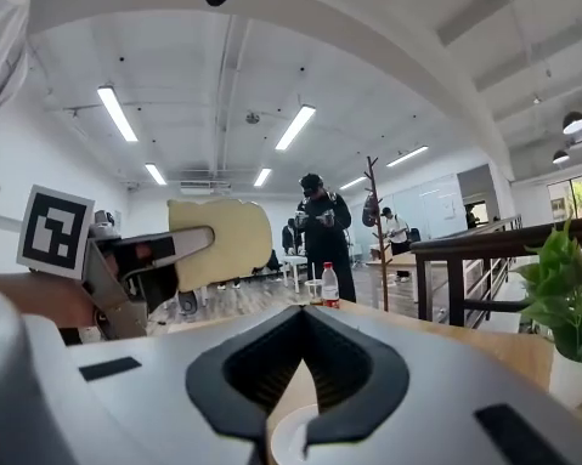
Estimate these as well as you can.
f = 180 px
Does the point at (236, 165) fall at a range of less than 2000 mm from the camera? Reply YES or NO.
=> NO
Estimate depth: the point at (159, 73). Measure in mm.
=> 1684 mm
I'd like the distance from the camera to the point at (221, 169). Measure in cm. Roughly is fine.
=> 502 cm
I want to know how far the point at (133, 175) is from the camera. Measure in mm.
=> 4286 mm
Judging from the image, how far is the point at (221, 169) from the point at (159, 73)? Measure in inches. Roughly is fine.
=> 132 in
